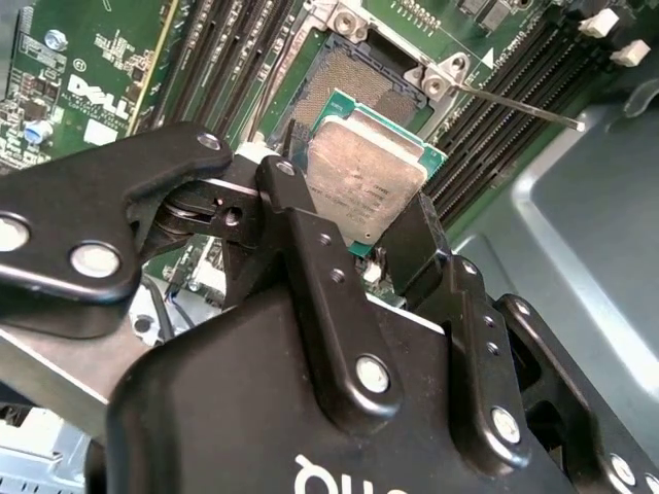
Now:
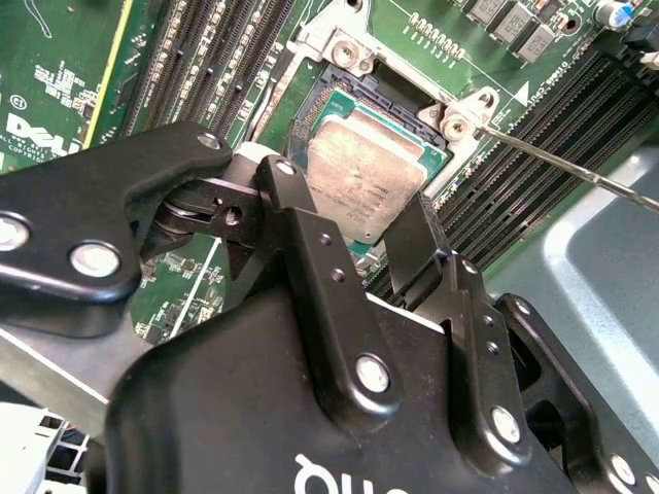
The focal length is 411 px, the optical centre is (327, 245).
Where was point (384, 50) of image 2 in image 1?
[376, 21]
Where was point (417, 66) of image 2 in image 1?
[402, 34]
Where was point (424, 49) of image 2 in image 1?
[408, 21]
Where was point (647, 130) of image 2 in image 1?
[590, 90]
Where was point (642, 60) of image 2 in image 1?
[579, 28]
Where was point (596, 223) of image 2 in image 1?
[554, 170]
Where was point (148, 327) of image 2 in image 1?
[174, 271]
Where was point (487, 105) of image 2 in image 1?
[460, 68]
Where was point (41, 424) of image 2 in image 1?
hidden
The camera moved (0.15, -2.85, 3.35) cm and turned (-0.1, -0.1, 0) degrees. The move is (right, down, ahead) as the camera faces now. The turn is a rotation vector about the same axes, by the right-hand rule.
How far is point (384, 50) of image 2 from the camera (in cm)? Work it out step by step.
Match in image 1: (376, 21)
Lens distortion: small
Without the rotation = (376, 21) rotated by (0.1, 0.1, 0) degrees = (377, 20)
Parallax in y = 20 - 50 = -30 px
Pixels from centre = 20 - 245 = -225 px
Depth = (focal length * move down - pixels from centre * move ahead) / parallax = (411 * (-2.85) - (-225) * 3.35) / (-30) = (-1171.35 - (-753.75)) / (-30) = -417.6 / (-30) = 13.9 cm
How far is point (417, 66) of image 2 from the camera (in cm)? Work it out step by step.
Match in image 1: (402, 34)
Lens distortion: small
Without the rotation = (402, 34) rotated by (0.1, 0.1, 0) degrees = (403, 33)
Parallax in y = 33 - 66 = -33 px
Pixels from centre = 33 - 245 = -212 px
Depth = (focal length * move down - pixels from centre * move ahead) / parallax = (411 * (-2.85) - (-212) * 3.35) / (-33) = (-1171.35 - (-710.2)) / (-33) = -461.15 / (-33) = 14.0 cm
